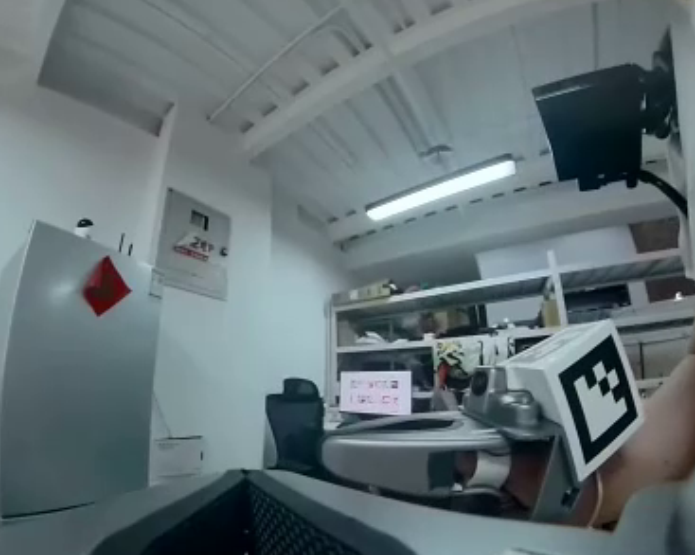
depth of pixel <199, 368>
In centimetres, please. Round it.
I'd say 131 centimetres.
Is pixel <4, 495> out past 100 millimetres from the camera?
Yes
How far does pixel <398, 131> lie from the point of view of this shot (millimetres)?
About 2304 millimetres from the camera.
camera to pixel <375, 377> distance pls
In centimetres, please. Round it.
234 centimetres.
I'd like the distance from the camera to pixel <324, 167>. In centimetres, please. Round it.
About 261 centimetres from the camera.
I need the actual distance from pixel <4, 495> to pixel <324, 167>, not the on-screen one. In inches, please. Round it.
Looks like 114 inches.
